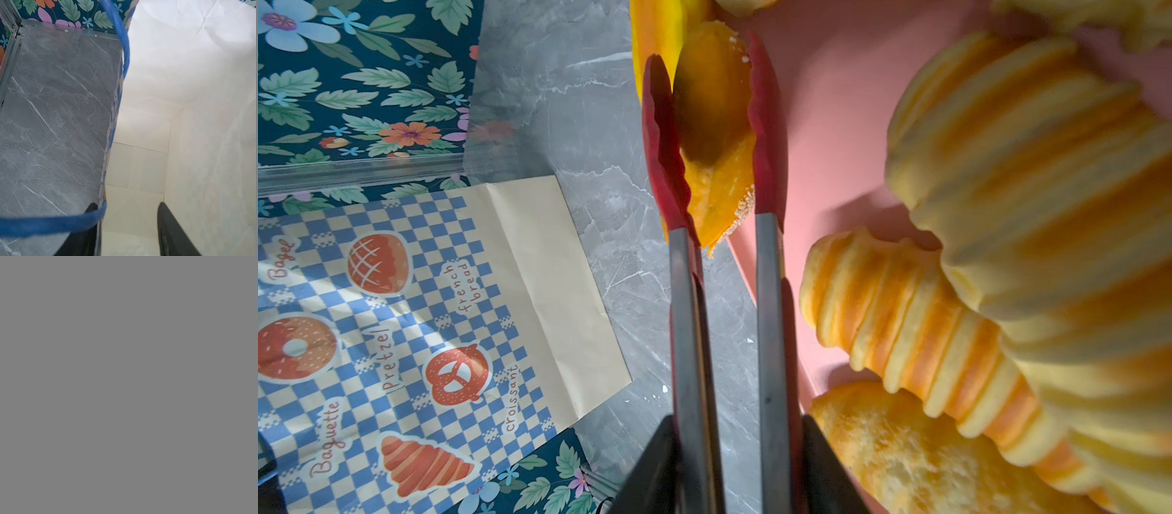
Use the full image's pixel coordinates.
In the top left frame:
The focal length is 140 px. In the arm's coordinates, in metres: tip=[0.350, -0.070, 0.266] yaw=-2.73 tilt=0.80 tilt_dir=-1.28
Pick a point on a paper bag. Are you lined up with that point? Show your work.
Paper bag: at (208, 88)
Where the gripper would land if it went straight down: (114, 190)
Offset right in the picture: about 0.151 m
Offset up in the picture: about 0.156 m
Picture right, in the arm's axes = (cos(yaw), sin(yaw)) = (cos(-2.73), sin(-2.73)) = (-0.916, -0.400)
Picture up, in the arm's axes = (-sin(yaw), cos(yaw)) = (0.400, -0.916)
Move = offset right * picture right + offset up * picture up = 0.151 * (-0.916, -0.400) + 0.156 * (0.400, -0.916) = (-0.076, -0.203) m
Goal = tip + move = (0.350, -0.070) + (-0.076, -0.203) = (0.274, -0.273) m
Length of the move = sqrt((-0.076)^2 + (-0.203)^2) = 0.217 m
Lined up (within 0.02 m)? 0.217 >= 0.02, so no
